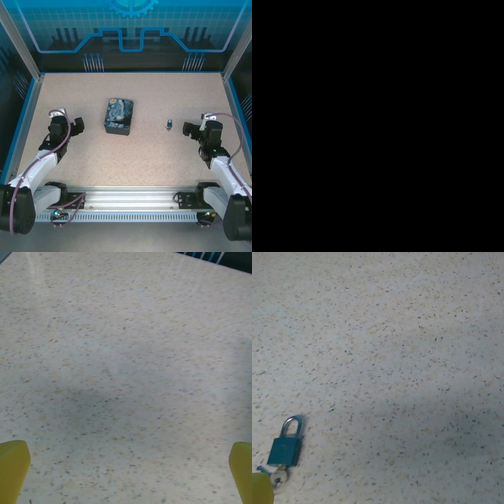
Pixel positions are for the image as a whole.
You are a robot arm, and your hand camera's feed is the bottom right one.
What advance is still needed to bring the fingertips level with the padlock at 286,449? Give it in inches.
About 4.3 inches.
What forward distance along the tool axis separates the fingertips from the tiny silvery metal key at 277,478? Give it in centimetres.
Approximately 9.4 centimetres.
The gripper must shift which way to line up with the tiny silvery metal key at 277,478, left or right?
Hmm, left.
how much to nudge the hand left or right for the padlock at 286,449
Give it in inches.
Best guess: 3.8 inches left.
